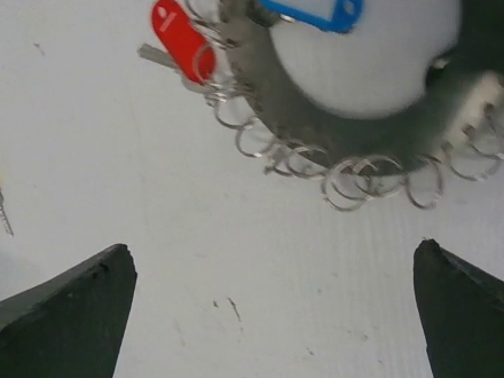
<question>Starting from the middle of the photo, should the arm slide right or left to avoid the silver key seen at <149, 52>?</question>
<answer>right</answer>
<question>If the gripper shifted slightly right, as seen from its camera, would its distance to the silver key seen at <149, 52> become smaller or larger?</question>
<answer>larger</answer>
